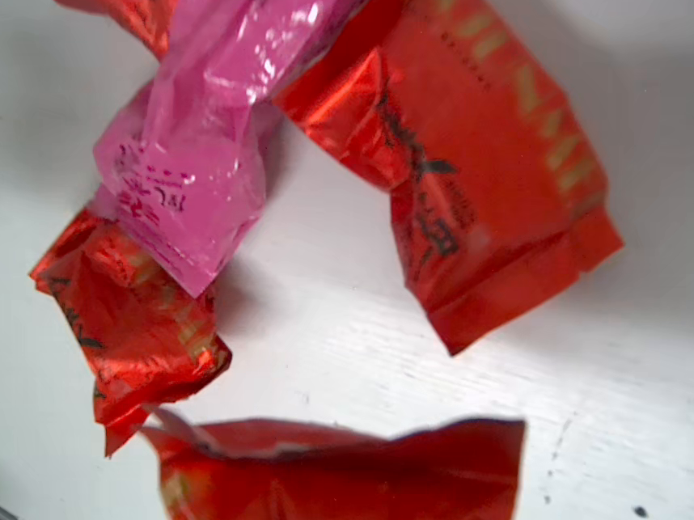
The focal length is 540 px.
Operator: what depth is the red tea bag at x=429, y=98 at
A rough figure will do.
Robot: 5in
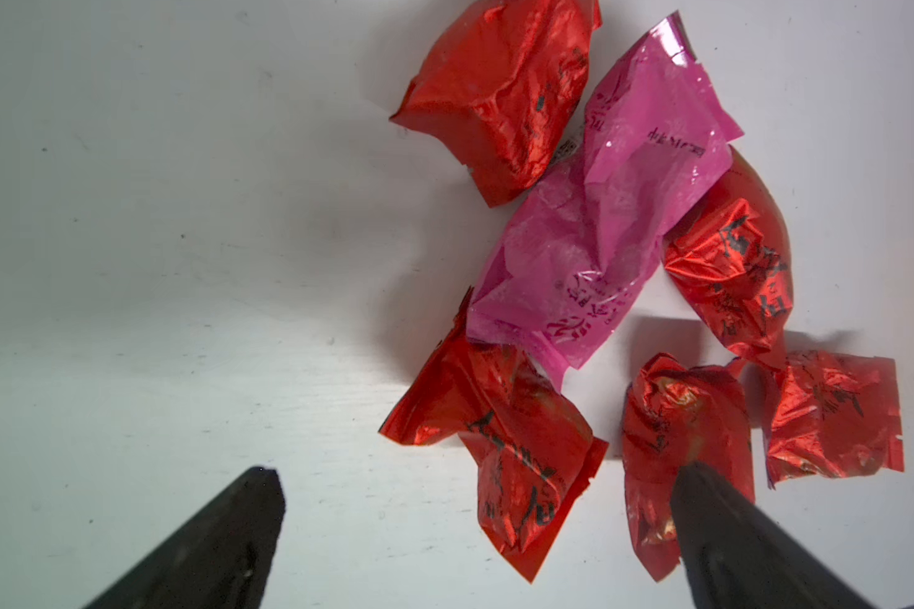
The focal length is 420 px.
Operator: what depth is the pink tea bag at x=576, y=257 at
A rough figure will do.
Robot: 5in
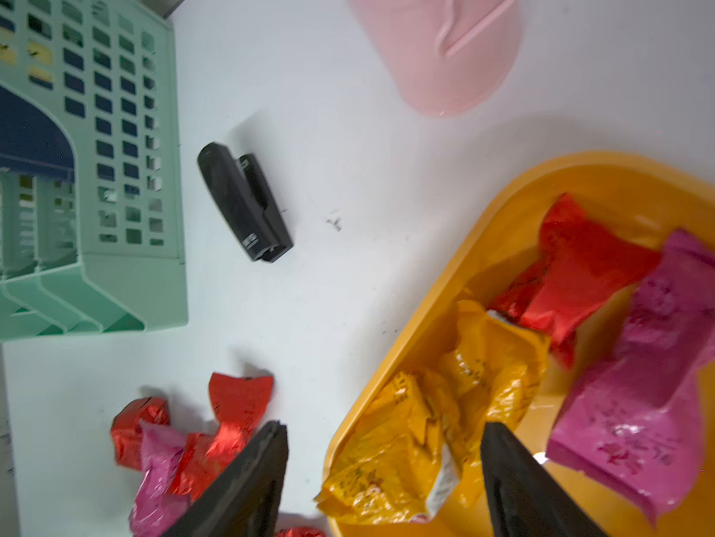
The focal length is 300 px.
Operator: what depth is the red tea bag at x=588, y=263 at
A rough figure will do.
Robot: 6in
